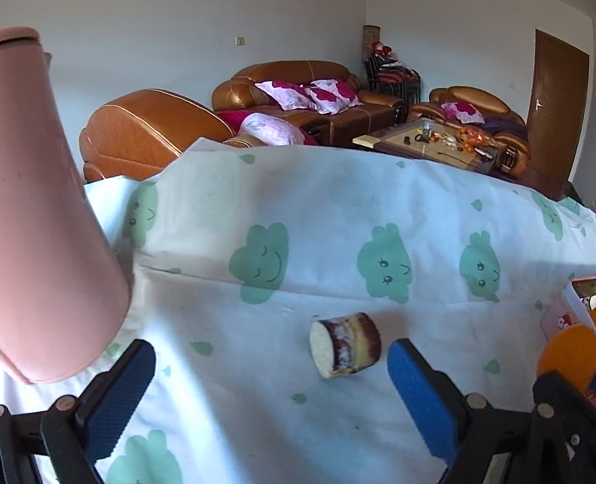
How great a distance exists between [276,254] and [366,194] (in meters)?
0.09

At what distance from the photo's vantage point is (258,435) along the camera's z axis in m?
0.12

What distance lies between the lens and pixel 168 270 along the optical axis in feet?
0.67

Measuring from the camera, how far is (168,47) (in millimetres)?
1689

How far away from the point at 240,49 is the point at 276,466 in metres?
2.89

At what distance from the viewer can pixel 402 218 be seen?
8.95 inches

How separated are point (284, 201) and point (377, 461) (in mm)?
190

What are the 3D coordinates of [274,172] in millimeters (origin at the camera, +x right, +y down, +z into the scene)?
(-19, -58, 233)

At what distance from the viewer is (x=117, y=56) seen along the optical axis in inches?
55.68

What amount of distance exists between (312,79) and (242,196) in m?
2.95

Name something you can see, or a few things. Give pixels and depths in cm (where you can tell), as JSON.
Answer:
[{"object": "held orange", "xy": [570, 357]}, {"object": "white cloth", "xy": [326, 231], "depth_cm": 21.9}]

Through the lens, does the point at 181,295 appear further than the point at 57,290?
Yes

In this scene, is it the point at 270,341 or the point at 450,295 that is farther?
the point at 450,295

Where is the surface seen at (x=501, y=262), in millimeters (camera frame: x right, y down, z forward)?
(186, 15, 212)

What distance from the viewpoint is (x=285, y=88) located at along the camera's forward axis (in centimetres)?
210.5

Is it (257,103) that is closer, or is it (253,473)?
(253,473)

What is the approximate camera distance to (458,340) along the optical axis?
17.0 centimetres

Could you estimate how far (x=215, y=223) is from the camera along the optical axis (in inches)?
8.64
